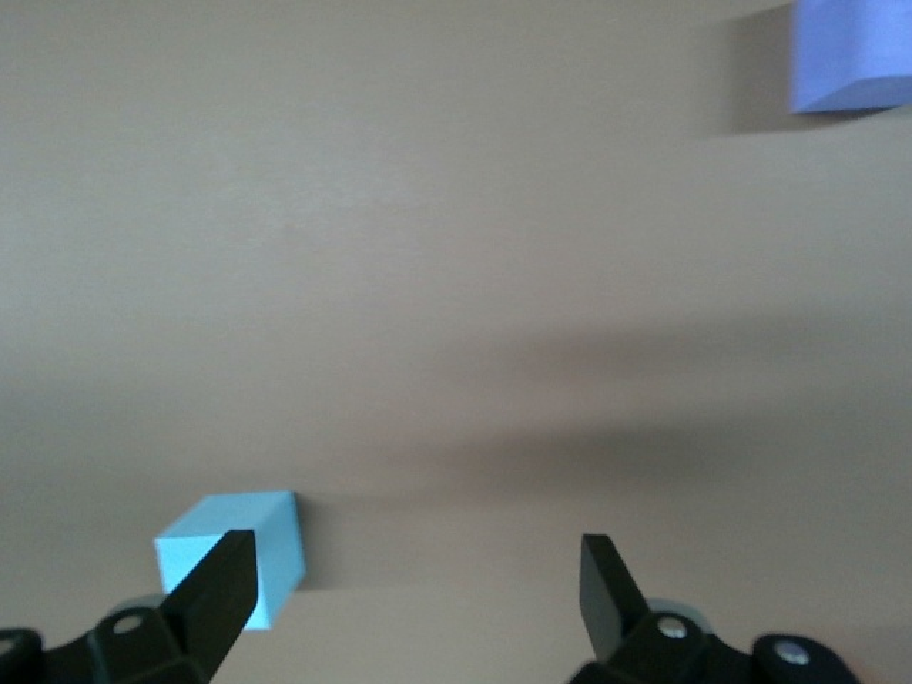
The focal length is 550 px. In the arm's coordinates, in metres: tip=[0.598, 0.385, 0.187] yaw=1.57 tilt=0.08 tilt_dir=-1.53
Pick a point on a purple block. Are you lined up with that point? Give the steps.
Purple block: pixel (852, 54)
Going straight down, the gripper lands at: (464, 401)
Offset right in the image ~ 0.189 m
Offset up in the image ~ 0.181 m
Image right, in the arm's axes = (cos(yaw), sin(yaw)) = (cos(1.57), sin(1.57)) = (0.001, 1.000)
Image up, in the arm's axes = (-sin(yaw), cos(yaw)) = (-1.000, 0.001)
Move = offset right * image right + offset up * image up = 0.189 * (0.001, 1.000) + 0.181 * (-1.000, 0.001) = (-0.181, 0.189) m
Goal = tip + move = (0.598, 0.385) + (-0.181, 0.189) = (0.417, 0.574) m
Distance to move = sqrt((-0.181)**2 + 0.189**2) = 0.262 m
Lined up (within 0.02 m)? 0.262 >= 0.02, so no
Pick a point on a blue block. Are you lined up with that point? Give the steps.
Blue block: pixel (280, 546)
Going straight down, the gripper lands at: (464, 401)
Offset right in the image ~ -0.116 m
Offset up in the image ~ -0.089 m
Image right, in the arm's axes = (cos(yaw), sin(yaw)) = (cos(1.57), sin(1.57)) = (0.001, 1.000)
Image up, in the arm's axes = (-sin(yaw), cos(yaw)) = (-1.000, 0.001)
Move = offset right * image right + offset up * image up = -0.116 * (0.001, 1.000) + (-0.089) * (-1.000, 0.001) = (0.089, -0.116) m
Goal = tip + move = (0.598, 0.385) + (0.089, -0.116) = (0.687, 0.269) m
Distance to move = sqrt(0.089**2 + (-0.116)**2) = 0.146 m
Lined up (within 0.02 m)? 0.146 >= 0.02, so no
